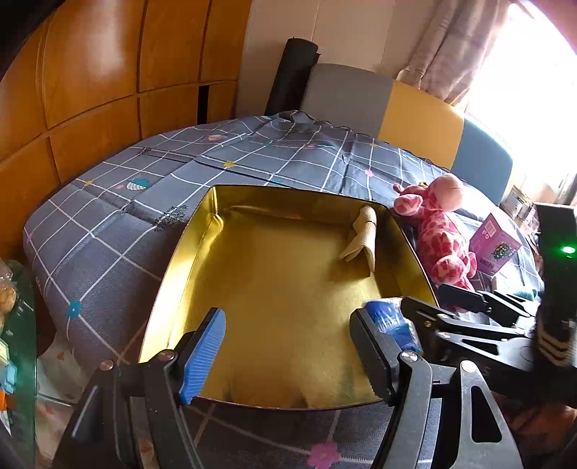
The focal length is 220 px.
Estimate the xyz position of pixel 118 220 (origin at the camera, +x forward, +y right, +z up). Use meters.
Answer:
(0.287, -0.280, 0.051)

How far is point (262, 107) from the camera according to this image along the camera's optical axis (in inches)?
44.86

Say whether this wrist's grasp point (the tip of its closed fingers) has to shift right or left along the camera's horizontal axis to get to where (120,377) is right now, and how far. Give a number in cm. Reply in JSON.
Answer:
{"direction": "left", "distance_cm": 6.5}

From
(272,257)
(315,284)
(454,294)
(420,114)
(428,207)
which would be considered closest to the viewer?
(454,294)

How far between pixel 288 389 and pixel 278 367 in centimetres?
2.3

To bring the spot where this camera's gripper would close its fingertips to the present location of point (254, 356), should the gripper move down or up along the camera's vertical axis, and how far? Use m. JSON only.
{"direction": "down", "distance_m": 0.064}

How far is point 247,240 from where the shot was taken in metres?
0.301

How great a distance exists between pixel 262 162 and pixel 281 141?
0.641 feet

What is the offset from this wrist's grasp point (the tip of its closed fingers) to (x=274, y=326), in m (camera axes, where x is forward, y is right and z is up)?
(0.087, -0.012, -0.042)

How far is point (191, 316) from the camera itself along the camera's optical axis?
210mm

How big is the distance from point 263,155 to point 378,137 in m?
0.601

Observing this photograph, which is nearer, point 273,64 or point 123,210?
point 123,210

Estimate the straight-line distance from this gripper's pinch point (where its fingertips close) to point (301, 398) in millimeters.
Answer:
104

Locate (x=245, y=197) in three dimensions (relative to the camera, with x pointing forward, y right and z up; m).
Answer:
(0.324, -0.062, 0.082)

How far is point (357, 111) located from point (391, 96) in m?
0.181

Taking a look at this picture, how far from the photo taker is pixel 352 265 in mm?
291

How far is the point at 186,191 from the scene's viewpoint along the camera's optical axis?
1.203ft

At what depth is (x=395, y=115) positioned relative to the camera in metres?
0.745

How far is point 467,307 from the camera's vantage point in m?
0.152

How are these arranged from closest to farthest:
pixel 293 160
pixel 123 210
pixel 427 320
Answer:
pixel 427 320 < pixel 123 210 < pixel 293 160

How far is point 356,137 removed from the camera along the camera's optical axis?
2.373ft

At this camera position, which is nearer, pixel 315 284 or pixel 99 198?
pixel 315 284

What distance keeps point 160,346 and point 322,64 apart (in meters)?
1.182

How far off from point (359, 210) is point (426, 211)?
0.131 meters

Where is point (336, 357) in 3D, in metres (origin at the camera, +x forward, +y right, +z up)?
(0.199, 0.049, -0.106)

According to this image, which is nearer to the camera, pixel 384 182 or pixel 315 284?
pixel 315 284

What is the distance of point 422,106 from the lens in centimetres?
68.0
